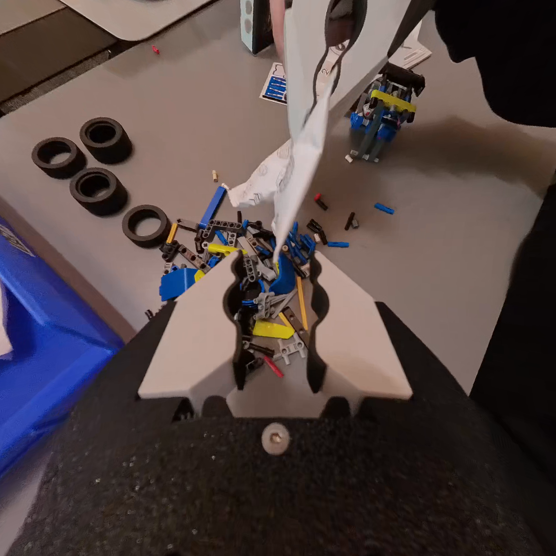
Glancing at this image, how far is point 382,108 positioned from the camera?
260 millimetres

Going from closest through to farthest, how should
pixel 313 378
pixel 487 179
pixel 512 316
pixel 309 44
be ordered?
pixel 313 378 → pixel 309 44 → pixel 512 316 → pixel 487 179

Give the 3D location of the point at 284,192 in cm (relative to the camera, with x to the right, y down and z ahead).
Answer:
(0.4, -5.0, 13.5)

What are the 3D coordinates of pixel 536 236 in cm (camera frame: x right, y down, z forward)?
(31.7, -5.1, 28.7)

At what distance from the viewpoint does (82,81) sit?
29.2 centimetres

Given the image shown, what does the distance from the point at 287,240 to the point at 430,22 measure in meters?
0.54

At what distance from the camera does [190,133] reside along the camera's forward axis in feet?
0.95

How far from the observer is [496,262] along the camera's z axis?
0.29 metres

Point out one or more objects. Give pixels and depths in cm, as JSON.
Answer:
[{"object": "sticker sheet", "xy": [275, 85], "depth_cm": 33.3}, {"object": "booklet", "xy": [412, 54], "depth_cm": 38.7}]

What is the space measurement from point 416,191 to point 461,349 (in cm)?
19.8

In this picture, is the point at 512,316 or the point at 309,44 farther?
the point at 512,316

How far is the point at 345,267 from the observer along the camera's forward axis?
0.26 meters

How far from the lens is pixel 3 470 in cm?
14.9

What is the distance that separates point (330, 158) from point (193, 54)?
249 millimetres

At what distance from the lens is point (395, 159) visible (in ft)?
1.05

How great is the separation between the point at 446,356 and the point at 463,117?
36.9 centimetres

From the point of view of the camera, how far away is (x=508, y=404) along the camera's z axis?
0.793ft

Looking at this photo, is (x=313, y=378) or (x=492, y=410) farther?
(x=492, y=410)
